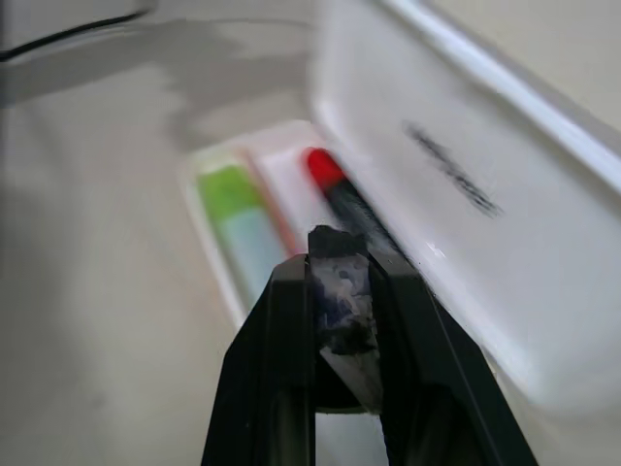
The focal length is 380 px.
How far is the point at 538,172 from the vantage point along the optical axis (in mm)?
129

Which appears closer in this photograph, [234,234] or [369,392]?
[369,392]

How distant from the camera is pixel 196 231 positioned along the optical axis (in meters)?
0.225

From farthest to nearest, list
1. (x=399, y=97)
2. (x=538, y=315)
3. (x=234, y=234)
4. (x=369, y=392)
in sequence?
(x=234, y=234), (x=399, y=97), (x=538, y=315), (x=369, y=392)

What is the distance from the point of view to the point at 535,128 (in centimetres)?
12.4

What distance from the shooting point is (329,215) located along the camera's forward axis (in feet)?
0.743

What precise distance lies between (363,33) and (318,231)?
5.59 inches

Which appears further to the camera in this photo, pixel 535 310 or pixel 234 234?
pixel 234 234

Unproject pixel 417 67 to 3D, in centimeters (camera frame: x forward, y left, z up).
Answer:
(16.4, -4.8, 7.1)

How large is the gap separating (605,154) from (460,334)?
8.3cm

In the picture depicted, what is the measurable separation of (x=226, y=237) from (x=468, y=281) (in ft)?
0.429

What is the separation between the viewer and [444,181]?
172 mm

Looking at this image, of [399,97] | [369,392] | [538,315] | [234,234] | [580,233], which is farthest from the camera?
[234,234]

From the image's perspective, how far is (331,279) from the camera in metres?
0.080

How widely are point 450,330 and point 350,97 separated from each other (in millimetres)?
183

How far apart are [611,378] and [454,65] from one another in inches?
4.94

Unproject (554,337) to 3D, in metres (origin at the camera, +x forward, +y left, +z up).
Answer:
(0.146, -0.096, -0.041)

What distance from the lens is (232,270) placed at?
209mm

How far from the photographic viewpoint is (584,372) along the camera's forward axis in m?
0.140

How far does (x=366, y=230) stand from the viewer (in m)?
0.201

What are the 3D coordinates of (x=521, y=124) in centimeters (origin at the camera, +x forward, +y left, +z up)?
(12.8, -7.3, 3.6)

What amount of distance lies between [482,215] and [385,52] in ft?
0.292

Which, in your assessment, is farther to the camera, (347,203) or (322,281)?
(347,203)
